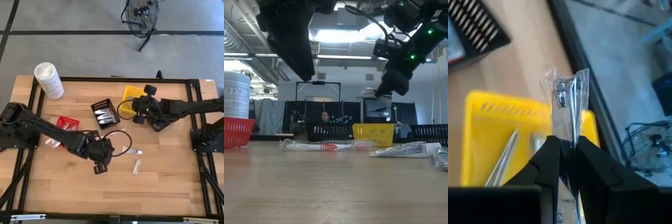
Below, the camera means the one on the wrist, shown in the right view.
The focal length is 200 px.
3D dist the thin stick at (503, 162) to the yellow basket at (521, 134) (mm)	42
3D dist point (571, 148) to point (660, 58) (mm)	3380
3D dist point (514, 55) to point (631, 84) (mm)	2136
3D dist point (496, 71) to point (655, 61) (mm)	3047
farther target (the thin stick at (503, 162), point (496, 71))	point (496, 71)
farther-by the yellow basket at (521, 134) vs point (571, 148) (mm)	143
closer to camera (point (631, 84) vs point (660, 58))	point (631, 84)
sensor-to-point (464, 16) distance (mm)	235
